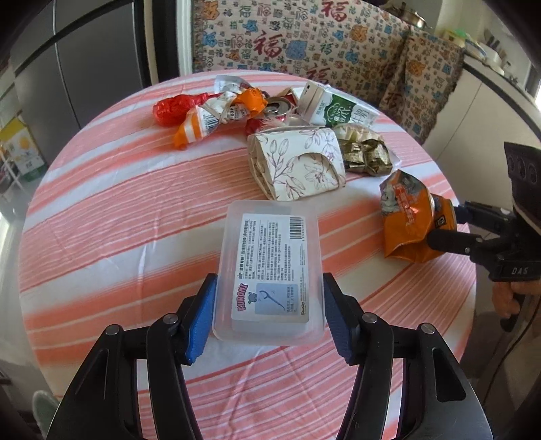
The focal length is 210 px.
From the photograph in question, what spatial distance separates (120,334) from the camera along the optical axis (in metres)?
0.059

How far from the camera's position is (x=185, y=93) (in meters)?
0.273

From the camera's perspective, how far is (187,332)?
6.8 centimetres

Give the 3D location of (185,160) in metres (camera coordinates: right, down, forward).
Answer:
(-0.079, -0.057, 0.179)

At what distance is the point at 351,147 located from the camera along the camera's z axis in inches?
7.56

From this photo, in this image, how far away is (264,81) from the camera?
0.328 meters

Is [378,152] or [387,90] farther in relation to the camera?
[387,90]

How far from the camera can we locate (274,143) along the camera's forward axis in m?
0.153

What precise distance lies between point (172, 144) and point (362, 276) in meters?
0.217

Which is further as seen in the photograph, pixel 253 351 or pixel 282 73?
pixel 282 73

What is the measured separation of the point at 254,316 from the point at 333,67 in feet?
3.126

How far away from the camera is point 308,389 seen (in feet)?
0.296

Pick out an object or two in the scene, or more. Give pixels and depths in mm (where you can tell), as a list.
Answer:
- patterned throw (304, 40)
- round table (101, 210): 138 mm
- plastic box (268, 270): 105 mm

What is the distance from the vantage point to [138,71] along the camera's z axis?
1.625 feet

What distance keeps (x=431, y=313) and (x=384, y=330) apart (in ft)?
0.377

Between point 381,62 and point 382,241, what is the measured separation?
98.9cm

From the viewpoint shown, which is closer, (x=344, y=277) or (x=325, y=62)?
(x=344, y=277)

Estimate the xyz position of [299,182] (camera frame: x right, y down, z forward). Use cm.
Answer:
(2.4, -3.1, 16.3)
